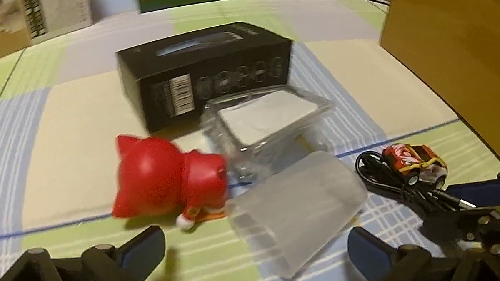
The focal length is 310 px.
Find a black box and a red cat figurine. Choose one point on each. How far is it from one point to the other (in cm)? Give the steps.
Black box: at (172, 75), depth: about 20.4 cm
Red cat figurine: at (160, 178), depth: about 16.6 cm
Difference across the image: about 6.8 cm
Depth difference = 20.4 - 16.6 = 3.8 cm
Distance = sqrt(difference across the image^2 + depth difference^2) = sqrt(6.8^2 + 3.8^2) = 7.8 cm
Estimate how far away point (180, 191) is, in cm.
17.3
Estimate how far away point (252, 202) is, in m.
0.17
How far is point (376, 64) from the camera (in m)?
0.35
